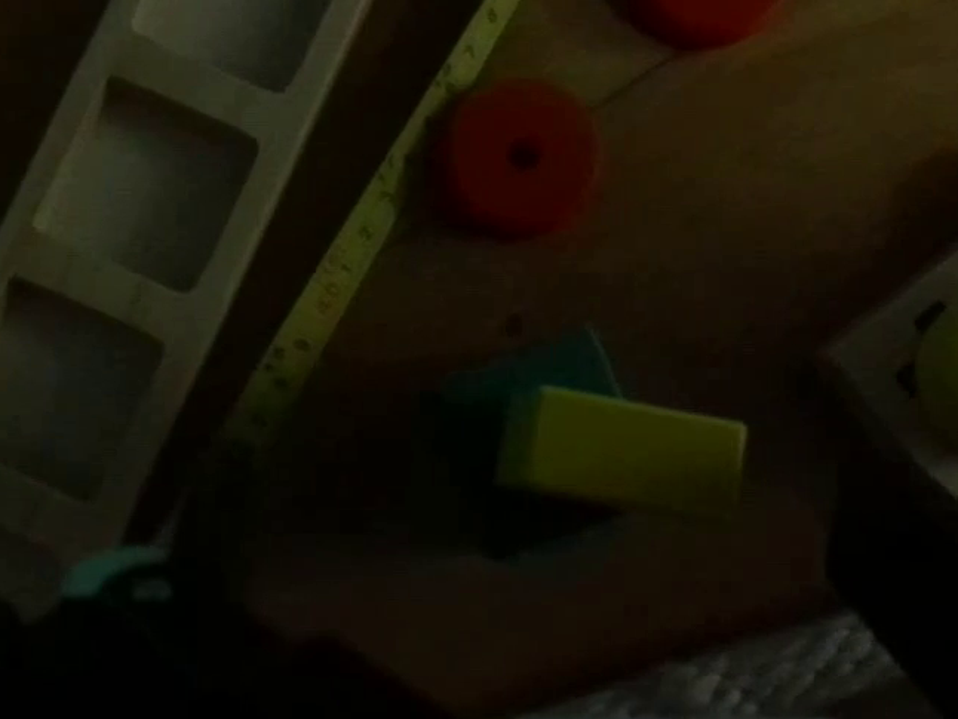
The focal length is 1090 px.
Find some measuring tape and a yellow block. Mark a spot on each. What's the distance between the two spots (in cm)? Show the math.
Measuring tape: pixel (297, 349), depth ≈ 25.1 cm
Yellow block: pixel (593, 448), depth ≈ 16.0 cm
Difference in the image plane ≈ 5.0 cm
Depth difference = 25.1 - 16.0 = 9.1 cm
Distance = sqrt(difference in the image plane^2 + depth difference^2) = sqrt(5.0^2 + 9.1^2) = 10.4 cm
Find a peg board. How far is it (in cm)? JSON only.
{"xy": [6, 489], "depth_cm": 23.8}
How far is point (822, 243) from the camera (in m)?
0.260
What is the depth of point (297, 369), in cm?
25.2
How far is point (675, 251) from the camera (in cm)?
26.0
